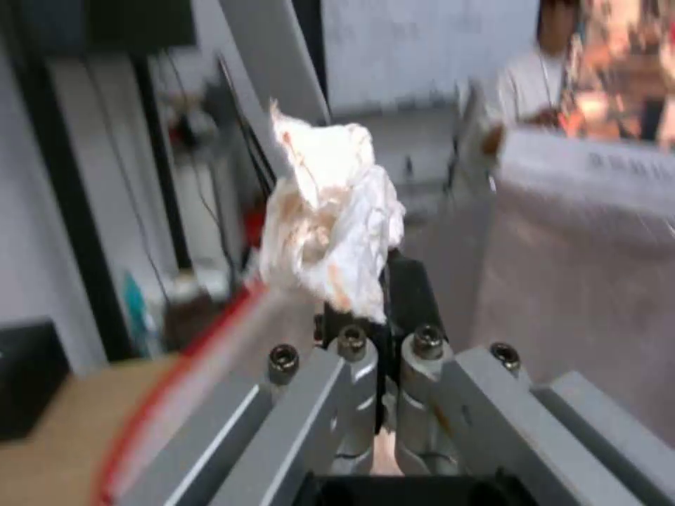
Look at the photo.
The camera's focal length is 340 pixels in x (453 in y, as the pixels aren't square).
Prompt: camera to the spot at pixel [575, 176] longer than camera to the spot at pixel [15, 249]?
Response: No.

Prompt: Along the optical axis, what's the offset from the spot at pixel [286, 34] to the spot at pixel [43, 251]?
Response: -46.4 cm.

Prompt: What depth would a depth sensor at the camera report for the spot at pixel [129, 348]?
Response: 79.2 cm.

